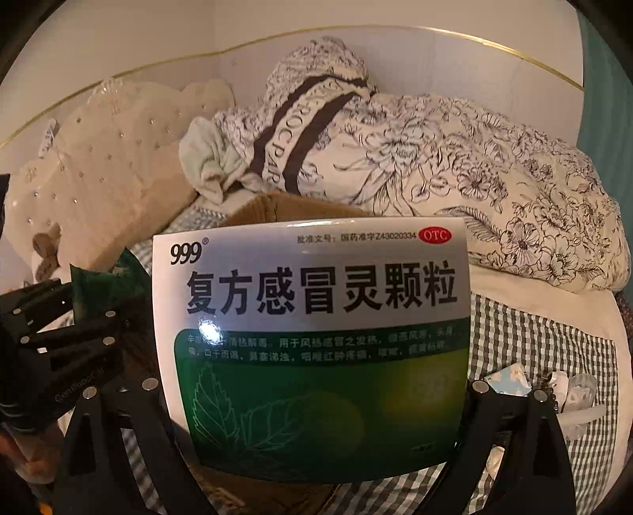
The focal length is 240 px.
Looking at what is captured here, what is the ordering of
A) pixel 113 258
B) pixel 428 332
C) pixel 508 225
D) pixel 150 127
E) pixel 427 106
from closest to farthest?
pixel 428 332 < pixel 508 225 < pixel 113 258 < pixel 427 106 < pixel 150 127

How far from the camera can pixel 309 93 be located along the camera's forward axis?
0.43 metres

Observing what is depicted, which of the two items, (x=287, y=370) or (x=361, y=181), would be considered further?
(x=361, y=181)

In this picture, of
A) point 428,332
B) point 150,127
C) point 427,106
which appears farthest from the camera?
point 150,127

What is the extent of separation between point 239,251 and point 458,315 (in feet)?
0.23

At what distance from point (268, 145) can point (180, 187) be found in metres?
0.30

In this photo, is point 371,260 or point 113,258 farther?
point 113,258

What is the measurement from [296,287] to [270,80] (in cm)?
83.0

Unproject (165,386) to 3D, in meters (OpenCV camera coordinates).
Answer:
(-0.053, 0.042, 0.066)

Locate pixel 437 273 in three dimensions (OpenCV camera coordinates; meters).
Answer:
(0.036, 0.002, 0.067)

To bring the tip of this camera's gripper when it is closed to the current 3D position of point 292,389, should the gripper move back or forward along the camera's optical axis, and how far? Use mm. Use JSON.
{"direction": "back", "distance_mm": 64}

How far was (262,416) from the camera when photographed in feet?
0.21

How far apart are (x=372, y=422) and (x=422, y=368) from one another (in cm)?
2.2

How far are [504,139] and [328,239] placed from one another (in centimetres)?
65.9

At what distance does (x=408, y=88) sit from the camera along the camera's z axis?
2.657 ft

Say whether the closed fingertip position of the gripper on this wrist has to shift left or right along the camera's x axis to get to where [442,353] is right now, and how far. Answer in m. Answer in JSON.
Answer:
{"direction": "right", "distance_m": 0.037}

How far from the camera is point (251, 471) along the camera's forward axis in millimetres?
61

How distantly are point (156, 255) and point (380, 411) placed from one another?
0.295 feet

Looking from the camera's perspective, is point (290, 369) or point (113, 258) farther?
point (113, 258)

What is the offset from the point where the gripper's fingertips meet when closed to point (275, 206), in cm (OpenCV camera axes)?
(-5.6, -11.6, 18.7)

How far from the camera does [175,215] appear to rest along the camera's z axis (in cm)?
55.3

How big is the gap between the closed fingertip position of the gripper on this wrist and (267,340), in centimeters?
6.5

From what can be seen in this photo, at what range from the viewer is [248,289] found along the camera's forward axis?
7.0 cm

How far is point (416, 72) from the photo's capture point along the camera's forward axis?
74.0 centimetres

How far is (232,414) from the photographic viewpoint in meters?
0.06

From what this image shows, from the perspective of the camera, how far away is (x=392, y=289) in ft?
0.22

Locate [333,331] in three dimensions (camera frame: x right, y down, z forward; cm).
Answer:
(0.5, 1.8, 6.7)
